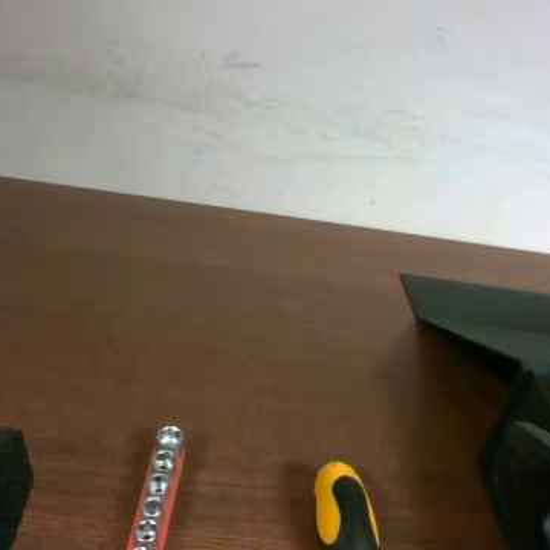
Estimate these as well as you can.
- Give me the depth of the yellow-handled screwdriver near (346,512). Round it.
- ~24 centimeters
- need the TCP aimed at the yellow-handled screwdriver near (346,512), camera frame up or down?
- Down
- Tell me whether the yellow-handled screwdriver near (346,512) sits left of the fingers. Yes or no?
- No
